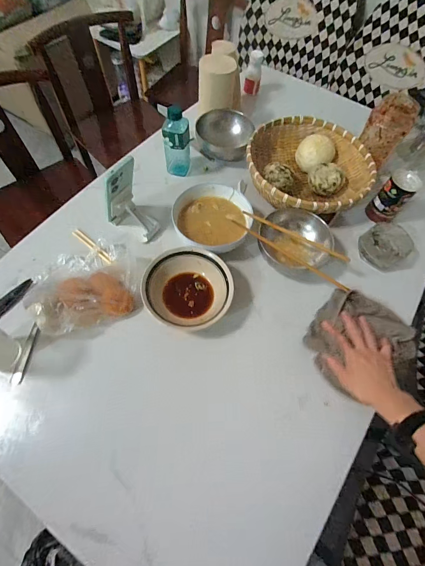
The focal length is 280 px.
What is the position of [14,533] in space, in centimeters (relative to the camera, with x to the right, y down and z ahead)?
(-68.7, 87.3, 98.5)

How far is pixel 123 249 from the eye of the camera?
1.954 feet

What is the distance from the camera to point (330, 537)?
653 millimetres

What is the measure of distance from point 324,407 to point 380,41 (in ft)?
4.263

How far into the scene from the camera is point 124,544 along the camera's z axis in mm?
415

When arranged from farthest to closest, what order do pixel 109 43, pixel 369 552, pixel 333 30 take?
pixel 109 43, pixel 333 30, pixel 369 552

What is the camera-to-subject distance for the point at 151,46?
4.963ft

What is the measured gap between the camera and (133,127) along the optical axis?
160.3cm

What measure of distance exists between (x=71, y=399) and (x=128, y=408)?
0.101 m

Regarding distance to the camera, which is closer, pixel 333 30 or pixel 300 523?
pixel 300 523

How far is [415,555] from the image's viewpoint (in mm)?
629

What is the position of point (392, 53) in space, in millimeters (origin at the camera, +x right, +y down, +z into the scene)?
(656, -837, 1033)

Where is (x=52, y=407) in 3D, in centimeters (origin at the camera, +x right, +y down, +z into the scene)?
(-27.6, 21.5, 48.8)

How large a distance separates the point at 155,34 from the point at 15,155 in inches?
40.17

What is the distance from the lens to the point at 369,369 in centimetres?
48.2

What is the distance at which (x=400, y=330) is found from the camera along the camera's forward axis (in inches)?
21.82

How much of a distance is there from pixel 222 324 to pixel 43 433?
1.161ft

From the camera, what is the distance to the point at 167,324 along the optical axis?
52.6 centimetres

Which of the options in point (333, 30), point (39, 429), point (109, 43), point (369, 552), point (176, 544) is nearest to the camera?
point (176, 544)

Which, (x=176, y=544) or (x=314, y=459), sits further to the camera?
(x=314, y=459)

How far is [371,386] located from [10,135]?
1.374 meters

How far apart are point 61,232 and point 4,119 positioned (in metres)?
0.706

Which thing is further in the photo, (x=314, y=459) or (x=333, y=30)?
(x=333, y=30)
